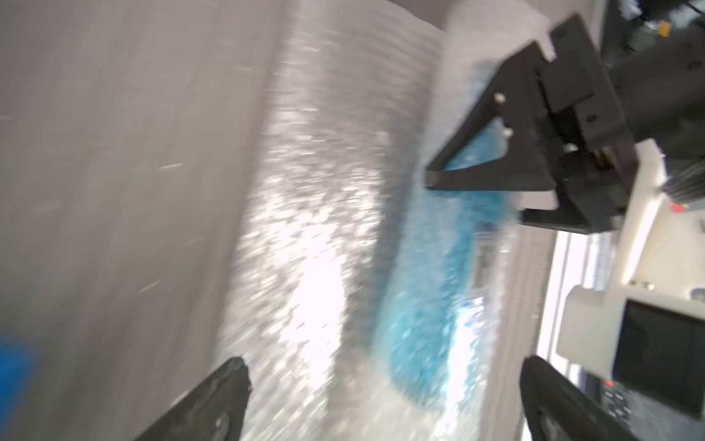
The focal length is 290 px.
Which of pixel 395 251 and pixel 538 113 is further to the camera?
pixel 395 251

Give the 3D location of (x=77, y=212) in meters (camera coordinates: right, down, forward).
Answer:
(-0.136, -0.004, 0.155)

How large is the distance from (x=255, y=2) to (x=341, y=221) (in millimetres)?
138

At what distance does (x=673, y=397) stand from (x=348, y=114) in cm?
19.7

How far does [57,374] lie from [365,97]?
8.62 inches

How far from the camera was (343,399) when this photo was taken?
192mm

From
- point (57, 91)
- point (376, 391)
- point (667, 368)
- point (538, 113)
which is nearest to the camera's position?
point (667, 368)

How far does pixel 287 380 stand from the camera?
18.2cm

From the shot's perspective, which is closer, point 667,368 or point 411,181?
point 667,368

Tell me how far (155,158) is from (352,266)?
0.127 metres

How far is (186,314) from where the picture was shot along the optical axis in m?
0.168

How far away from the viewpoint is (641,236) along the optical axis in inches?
3.89

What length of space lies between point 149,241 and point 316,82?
0.131 metres

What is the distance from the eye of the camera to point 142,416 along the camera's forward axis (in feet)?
0.528

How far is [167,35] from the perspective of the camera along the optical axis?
165mm

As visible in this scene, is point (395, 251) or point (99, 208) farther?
point (395, 251)

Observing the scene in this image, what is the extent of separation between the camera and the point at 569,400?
7.0 centimetres

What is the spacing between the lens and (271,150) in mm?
182

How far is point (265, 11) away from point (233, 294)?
0.163 m

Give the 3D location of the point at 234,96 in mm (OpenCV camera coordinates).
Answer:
(-69, -69, 175)

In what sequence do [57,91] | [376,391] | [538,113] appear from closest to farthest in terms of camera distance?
[538,113]
[57,91]
[376,391]

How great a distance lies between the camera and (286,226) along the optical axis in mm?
184

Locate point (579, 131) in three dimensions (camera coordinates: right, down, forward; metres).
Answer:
(0.098, -0.036, 0.113)
